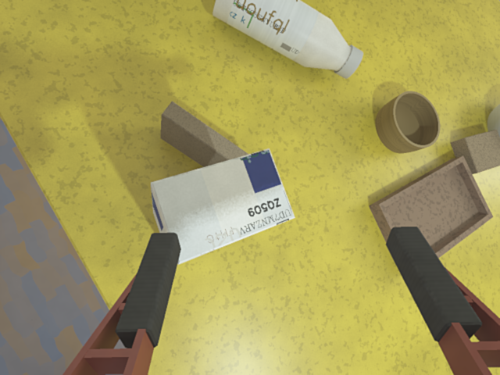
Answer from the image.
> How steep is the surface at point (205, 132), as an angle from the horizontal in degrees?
~0 degrees
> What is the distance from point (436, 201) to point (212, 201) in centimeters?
~31.1 cm
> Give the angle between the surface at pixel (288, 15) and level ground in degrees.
~26 degrees
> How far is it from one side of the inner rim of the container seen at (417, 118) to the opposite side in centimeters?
~6.0 cm
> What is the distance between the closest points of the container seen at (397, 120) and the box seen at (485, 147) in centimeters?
~5.2 cm
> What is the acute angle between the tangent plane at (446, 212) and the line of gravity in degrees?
~90 degrees
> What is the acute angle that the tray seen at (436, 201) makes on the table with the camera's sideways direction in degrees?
~26 degrees
